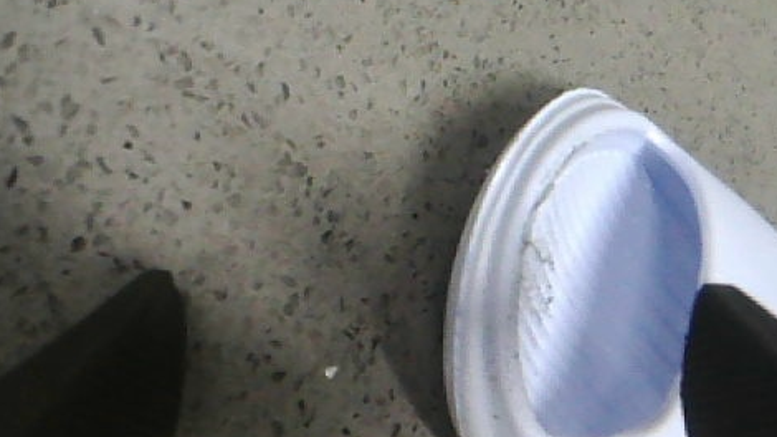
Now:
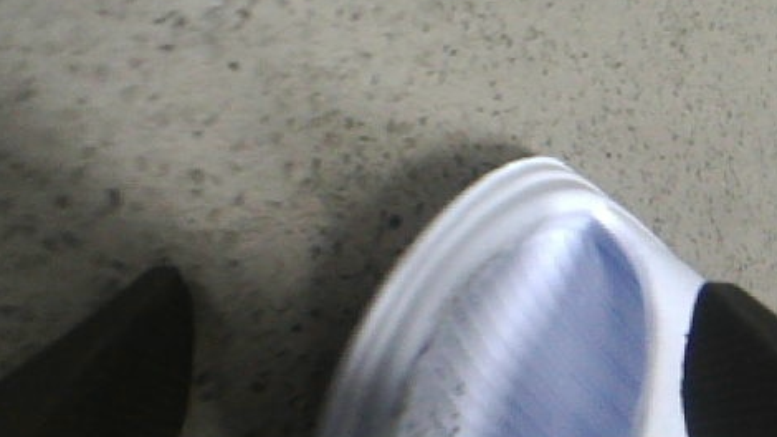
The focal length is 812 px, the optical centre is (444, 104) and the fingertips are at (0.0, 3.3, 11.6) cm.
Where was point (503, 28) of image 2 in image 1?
out of view
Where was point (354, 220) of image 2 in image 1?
[450, 136]
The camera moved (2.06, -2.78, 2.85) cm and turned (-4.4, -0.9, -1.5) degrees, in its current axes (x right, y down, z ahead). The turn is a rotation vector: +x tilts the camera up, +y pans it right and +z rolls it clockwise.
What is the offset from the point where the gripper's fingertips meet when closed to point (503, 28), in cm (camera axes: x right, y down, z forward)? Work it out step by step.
In image 1: out of view, so can't triangulate
Depth ≈ 18.0 cm
Right of the camera = (x - centre x) × depth / focal length = (503 - 444) × 18.0 / 812 = 1.3 cm
Down from the camera = (y - centre y) × depth / focal length = (28 - 104) × 18.0 / 812 = -1.7 cm
Offset = (right, down, depth) - fingertips = (1.3, -1.7, 18.0) - (0.0, 3.3, 11.6) = (1.3, -5.0, 6.4) cm
Is that point where the fingertips would close? no
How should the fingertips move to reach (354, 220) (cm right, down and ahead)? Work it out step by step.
In image 1: (450, 136)
Lens distortion: small
Corrected for the turn = (450, 136) rotated by (4.4, 0.9, 1.5) degrees = (463, 74)
Disparity in y = 74 - 220 = -146 px
Pixels from centre = 74 - 104 = -30 px
Depth = (focal length × move down - pixels from centre × move ahead) / disparity = (812 × (-2.78) - (-30) × 2.85) / (-146) = (-2257.36 - (-85.5)) / (-146) = -2171.86 / (-146) = 14.9 cm
Right of the camera = (x - centre x) × depth / focal length = (354 - 444) × 14.9 / 812 = -1.7 cm
Down from the camera = (y - centre y) × depth / focal length = (220 - 104) × 14.9 / 812 = 2.1 cm
Offset = (right, down, depth) - fingertips = (-1.7, 2.1, 14.9) - (0.0, 3.3, 11.6) = (-1.7, -1.2, 3.3) cm
Is that point where the fingertips would close? no
